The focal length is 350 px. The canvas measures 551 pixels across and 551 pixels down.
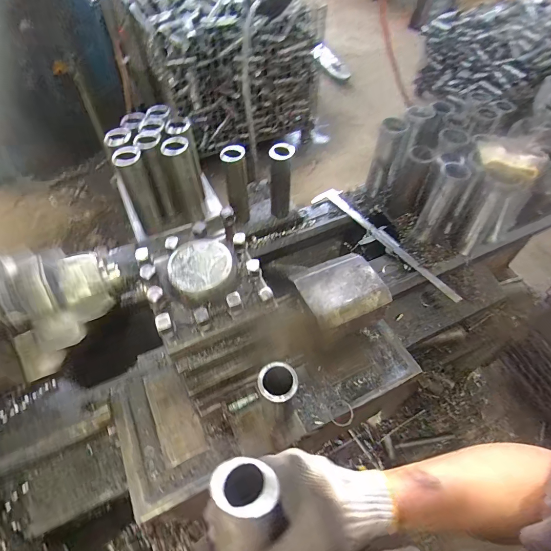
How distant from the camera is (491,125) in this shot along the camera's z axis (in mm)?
794

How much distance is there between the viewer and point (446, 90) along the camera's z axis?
2.24 m

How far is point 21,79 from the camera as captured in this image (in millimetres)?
1766

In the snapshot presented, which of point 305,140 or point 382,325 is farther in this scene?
point 305,140

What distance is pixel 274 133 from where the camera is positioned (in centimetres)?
219.2

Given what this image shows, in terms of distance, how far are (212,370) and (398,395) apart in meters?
0.80

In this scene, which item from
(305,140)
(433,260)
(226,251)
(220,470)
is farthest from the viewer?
(305,140)

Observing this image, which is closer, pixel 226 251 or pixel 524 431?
pixel 226 251

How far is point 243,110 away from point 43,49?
998 mm

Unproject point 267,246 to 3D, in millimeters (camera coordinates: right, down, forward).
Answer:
(-17, -65, 773)

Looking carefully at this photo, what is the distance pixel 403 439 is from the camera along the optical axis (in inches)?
51.84

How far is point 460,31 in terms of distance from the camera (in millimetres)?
2095

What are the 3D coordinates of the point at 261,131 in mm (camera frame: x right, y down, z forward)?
(-85, -892, 2160)

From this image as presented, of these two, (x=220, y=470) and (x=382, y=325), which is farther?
(x=382, y=325)

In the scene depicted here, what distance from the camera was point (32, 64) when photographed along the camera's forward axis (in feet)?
5.57

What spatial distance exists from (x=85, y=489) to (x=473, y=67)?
8.721 feet

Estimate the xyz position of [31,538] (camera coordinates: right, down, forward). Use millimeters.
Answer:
(-378, 406, 536)

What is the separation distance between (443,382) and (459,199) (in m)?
0.88

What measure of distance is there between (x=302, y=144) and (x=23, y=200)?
67.92 inches

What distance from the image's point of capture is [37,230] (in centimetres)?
187.0

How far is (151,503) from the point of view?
47.4 cm

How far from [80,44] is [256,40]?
0.86m

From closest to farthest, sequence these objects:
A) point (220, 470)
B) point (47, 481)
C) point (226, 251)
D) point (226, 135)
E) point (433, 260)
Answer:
point (220, 470) → point (226, 251) → point (47, 481) → point (433, 260) → point (226, 135)
